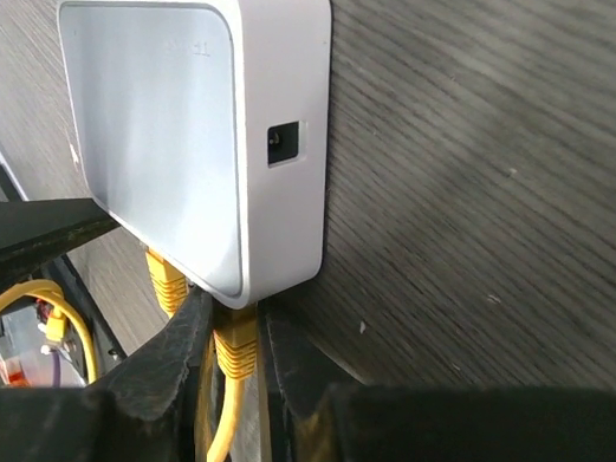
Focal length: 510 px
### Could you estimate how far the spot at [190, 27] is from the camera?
It's 3.9 in away.

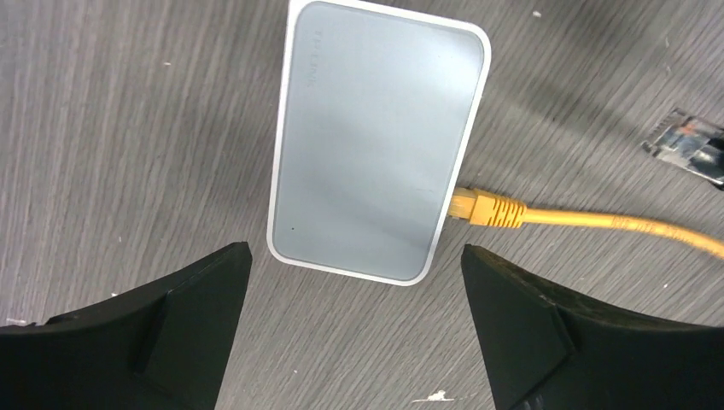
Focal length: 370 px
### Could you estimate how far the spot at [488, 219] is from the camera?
It's 6.0 in away.

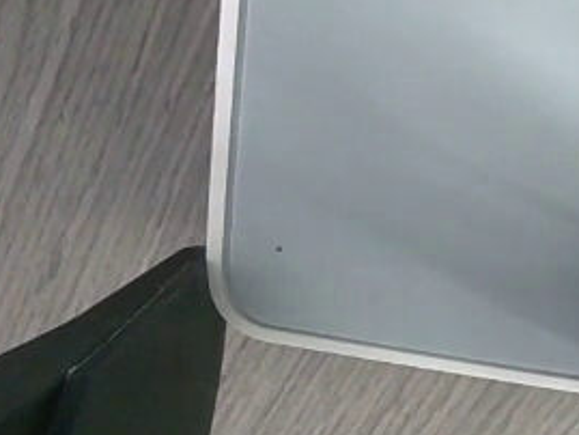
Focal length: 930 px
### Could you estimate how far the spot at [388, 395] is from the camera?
It's 7.0 in away.

